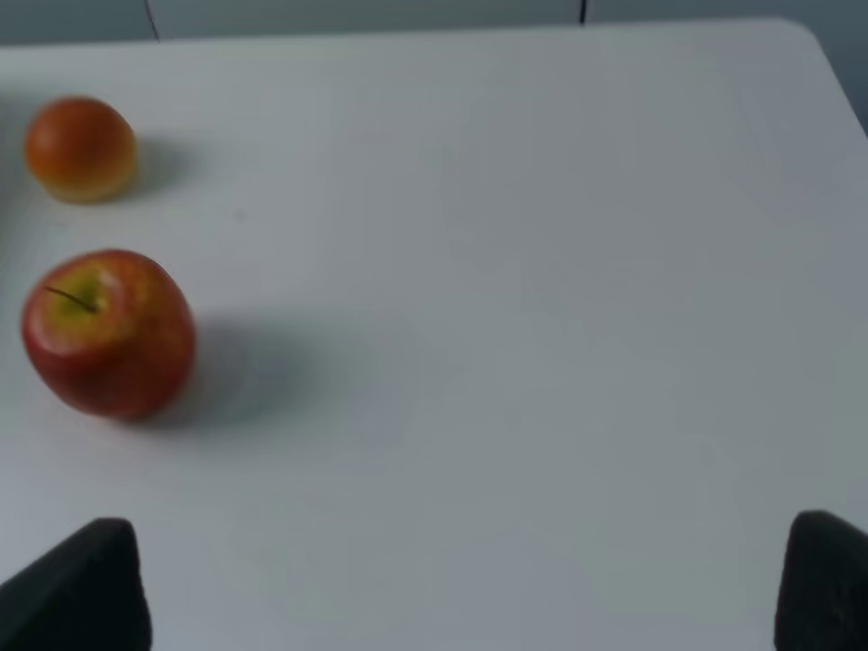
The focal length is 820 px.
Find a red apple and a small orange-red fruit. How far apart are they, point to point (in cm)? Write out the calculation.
Red apple: pixel (106, 332), depth ≈ 38.5 cm
Small orange-red fruit: pixel (79, 147), depth ≈ 49.2 cm
Difference in the image plane ≈ 12.3 cm
Depth difference = 49.2 - 38.5 = 10.7 cm
Total distance = √(difference in the image plane² + depth difference²) = √(12.3² + 10.7²) = 16.3 cm
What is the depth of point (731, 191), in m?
0.513
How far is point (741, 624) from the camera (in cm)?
36.2
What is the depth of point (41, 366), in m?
0.388
